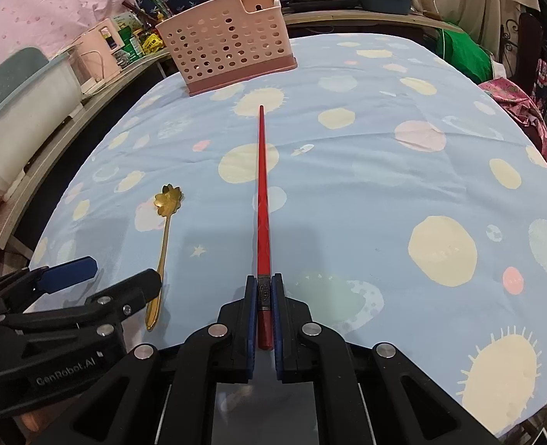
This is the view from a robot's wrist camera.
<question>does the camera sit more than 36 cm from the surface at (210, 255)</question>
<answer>No.</answer>
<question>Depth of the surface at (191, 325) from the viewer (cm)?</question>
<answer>13 cm.</answer>
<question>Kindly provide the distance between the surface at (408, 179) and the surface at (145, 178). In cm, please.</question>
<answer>Somewhere around 25 cm.</answer>
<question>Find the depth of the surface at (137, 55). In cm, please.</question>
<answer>70 cm.</answer>
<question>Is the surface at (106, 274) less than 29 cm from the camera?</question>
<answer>Yes.</answer>
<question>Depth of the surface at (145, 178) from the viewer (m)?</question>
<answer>0.23 m from the camera.</answer>
